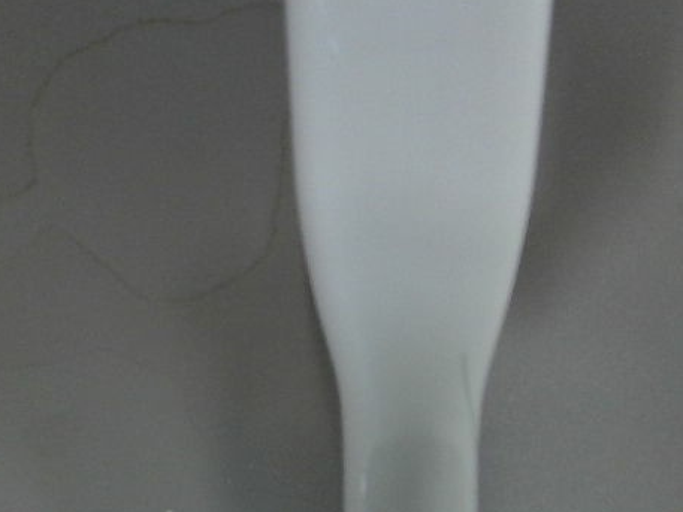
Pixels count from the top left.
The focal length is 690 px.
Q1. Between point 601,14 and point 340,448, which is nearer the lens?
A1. point 601,14

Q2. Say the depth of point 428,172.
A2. about 149 millimeters

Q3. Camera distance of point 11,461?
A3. about 204 millimeters

